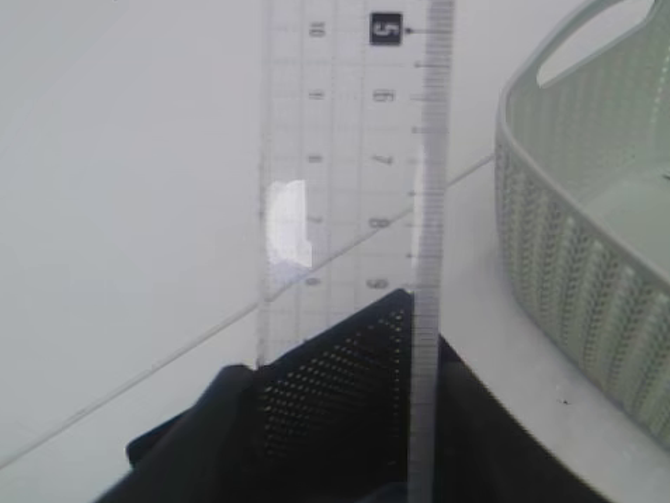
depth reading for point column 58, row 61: 41 centimeters
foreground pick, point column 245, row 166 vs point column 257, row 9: Point column 245, row 166
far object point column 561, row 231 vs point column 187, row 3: Point column 187, row 3
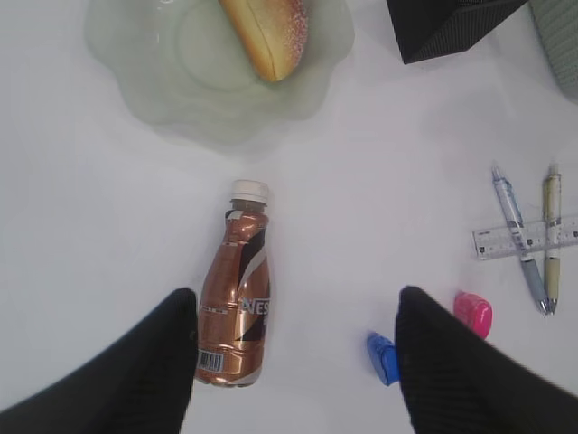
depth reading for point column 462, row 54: 45 centimeters
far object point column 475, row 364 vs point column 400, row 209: Point column 400, row 209
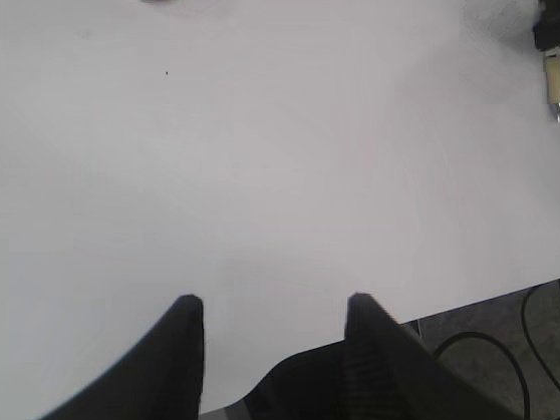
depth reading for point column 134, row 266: 35 centimeters
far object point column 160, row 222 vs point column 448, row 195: Point column 448, row 195
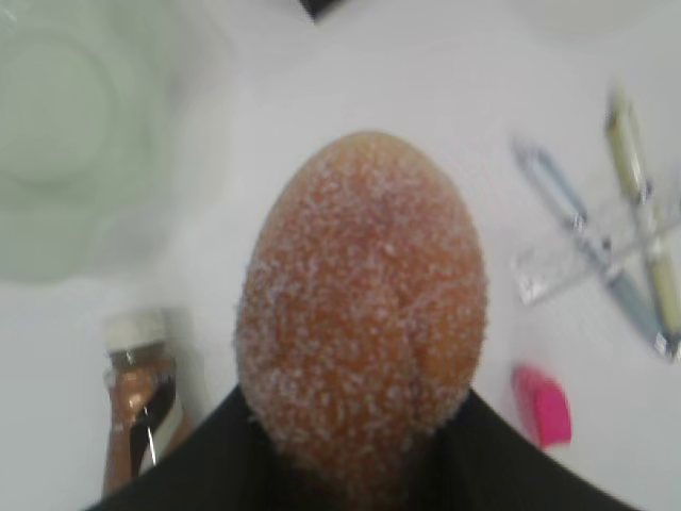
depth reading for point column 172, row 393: 27 centimeters
